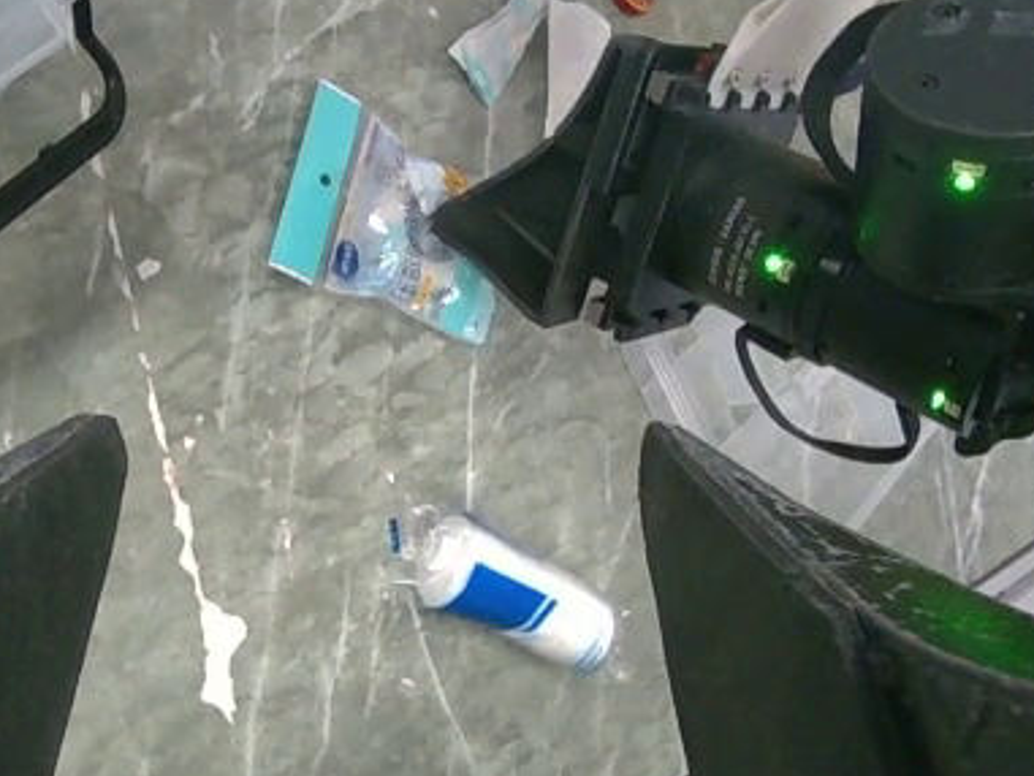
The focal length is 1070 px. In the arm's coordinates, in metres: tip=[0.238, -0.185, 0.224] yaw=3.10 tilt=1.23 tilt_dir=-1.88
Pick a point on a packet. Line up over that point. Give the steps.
Packet: at (354, 234)
Going straight down, the gripper lands at: (8, 532)
Error right in the picture ≈ 0.109 m
Error up in the picture ≈ 0.114 m
Picture right, in the arm's axes = (cos(yaw), sin(yaw)) = (cos(3.10), sin(3.10)) = (-0.999, 0.042)
Picture up, in the arm's axes = (-sin(yaw), cos(yaw)) = (-0.042, -0.999)
Move = error right × picture right + error up × picture up = 0.109 × (-0.999, 0.042) + 0.114 × (-0.042, -0.999) = (-0.114, -0.109) m
Goal = tip + move = (0.238, -0.185) + (-0.114, -0.109) = (0.124, -0.294) m
Distance to move = √((-0.114)² + (-0.109)²) = 0.158 m
Lined up before moving (within 0.02 m)? 0.158 ≥ 0.02, so no
